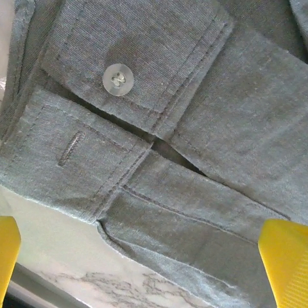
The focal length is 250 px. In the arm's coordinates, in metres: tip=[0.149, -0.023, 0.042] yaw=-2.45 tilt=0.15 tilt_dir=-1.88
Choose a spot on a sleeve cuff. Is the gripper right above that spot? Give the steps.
Sleeve cuff: pixel (80, 147)
Spot straight below the gripper: (130, 183)
Offset right in the image ≈ -0.023 m
Offset up in the image ≈ 0.023 m
Image right, in the arm's axes = (cos(yaw), sin(yaw)) = (cos(-2.45), sin(-2.45)) = (-0.770, -0.638)
Image up, in the arm's axes = (-sin(yaw), cos(yaw)) = (0.638, -0.770)
Move = offset right × image right + offset up × image up = -0.023 × (-0.770, -0.638) + 0.023 × (0.638, -0.770) = (0.032, -0.003) m
Target = tip + move = (0.149, -0.023) + (0.032, -0.003) = (0.181, -0.026) m
Distance to move = √(0.032² + (-0.003)²) = 0.032 m
Lined up (within 0.02 m)? 0.032 ≥ 0.02, so no
